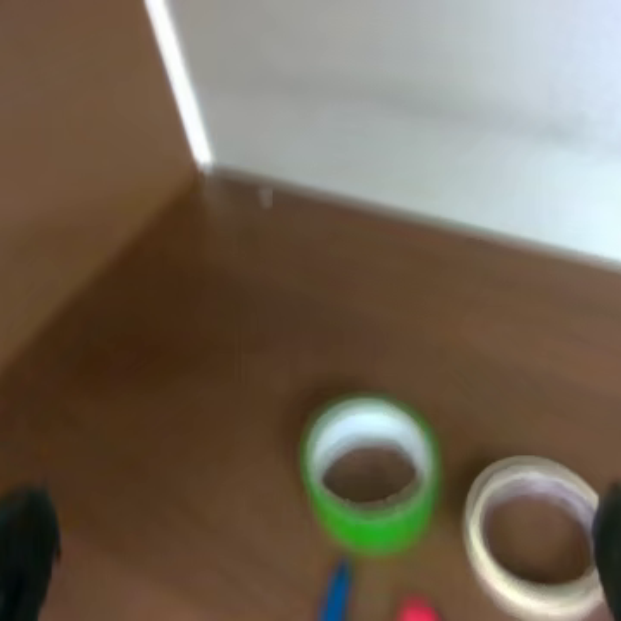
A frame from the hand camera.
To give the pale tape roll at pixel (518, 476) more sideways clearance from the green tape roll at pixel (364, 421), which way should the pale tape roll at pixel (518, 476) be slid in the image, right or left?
right

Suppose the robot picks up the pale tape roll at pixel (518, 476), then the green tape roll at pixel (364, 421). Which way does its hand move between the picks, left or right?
left

